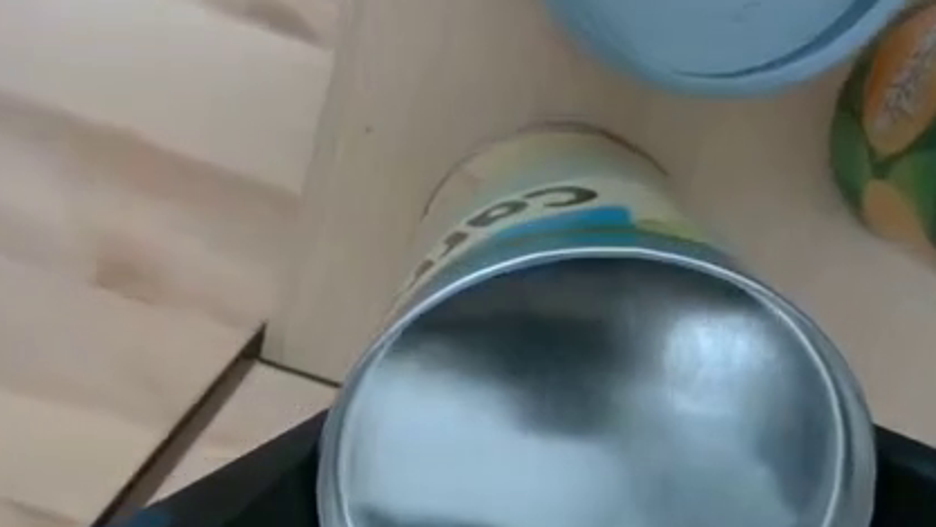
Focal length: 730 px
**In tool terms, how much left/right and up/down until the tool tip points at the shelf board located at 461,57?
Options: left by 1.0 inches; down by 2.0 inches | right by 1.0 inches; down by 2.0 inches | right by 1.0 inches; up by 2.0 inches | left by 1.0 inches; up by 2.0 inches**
left by 1.0 inches; up by 2.0 inches

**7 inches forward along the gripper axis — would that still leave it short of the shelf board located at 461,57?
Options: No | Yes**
No

